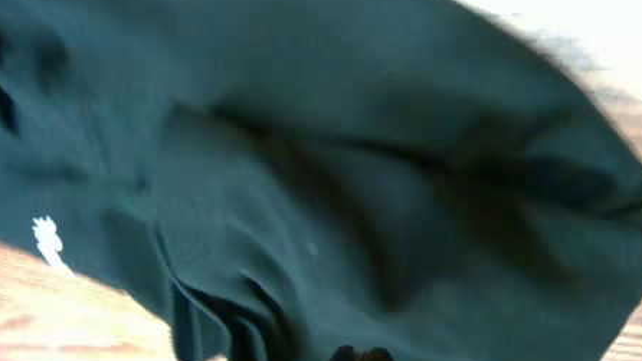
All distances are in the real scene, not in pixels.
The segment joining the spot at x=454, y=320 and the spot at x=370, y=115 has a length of 8.6 centimeters.
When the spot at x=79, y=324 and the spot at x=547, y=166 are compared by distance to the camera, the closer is the spot at x=547, y=166.
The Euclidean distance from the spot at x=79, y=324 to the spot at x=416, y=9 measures 25.6 centimeters.
